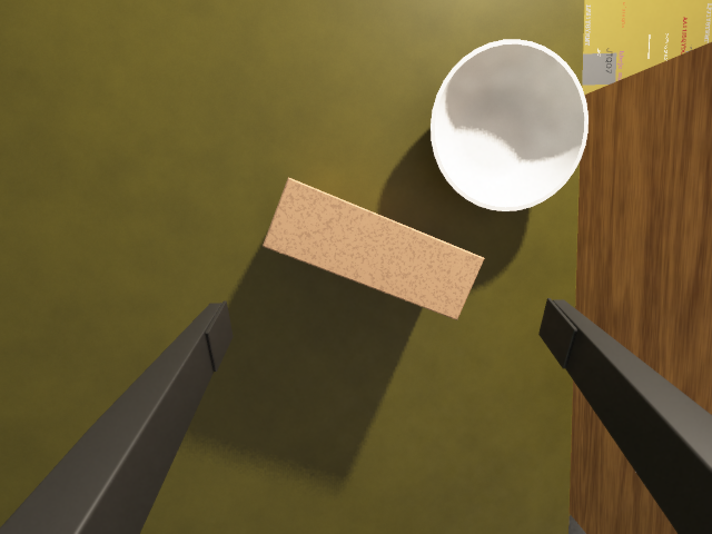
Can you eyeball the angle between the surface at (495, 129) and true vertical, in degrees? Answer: 90
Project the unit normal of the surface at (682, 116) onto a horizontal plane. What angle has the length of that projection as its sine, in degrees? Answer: 90
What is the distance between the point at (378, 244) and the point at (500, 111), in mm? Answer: 154
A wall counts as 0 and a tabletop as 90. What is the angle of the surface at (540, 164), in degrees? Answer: 46
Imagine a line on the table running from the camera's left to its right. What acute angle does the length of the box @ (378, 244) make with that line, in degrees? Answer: 22
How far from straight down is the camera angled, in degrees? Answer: 11
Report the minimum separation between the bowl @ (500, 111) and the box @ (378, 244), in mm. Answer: 34
